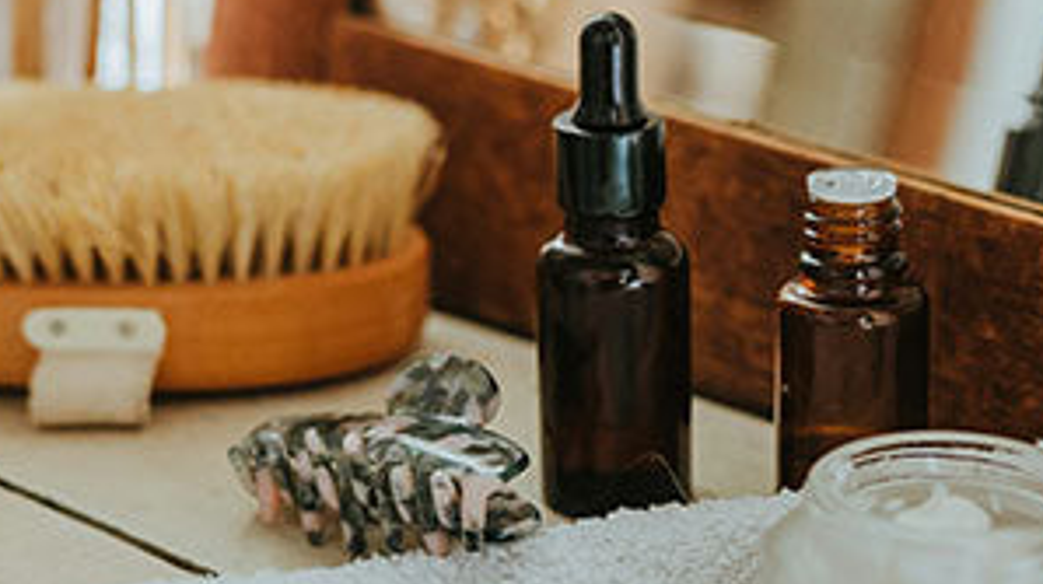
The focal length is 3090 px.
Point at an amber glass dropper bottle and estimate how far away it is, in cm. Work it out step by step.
Pixel: (614, 298)
Opposite edges: (607, 15), (617, 508)
Span in the image = √((617 - 607)² + (508 - 15)²) = 493 px
True span ≈ 10.3 cm
Distance = focal length × true span / span in the image = 3090 × 10.3 / 493 = 64.6 cm
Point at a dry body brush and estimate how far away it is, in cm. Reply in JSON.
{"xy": [131, 180], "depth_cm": 69.8}
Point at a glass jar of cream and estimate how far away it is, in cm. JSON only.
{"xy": [943, 568], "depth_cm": 54.8}
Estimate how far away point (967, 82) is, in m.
0.702
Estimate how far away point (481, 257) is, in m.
0.790
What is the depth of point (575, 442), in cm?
65.3
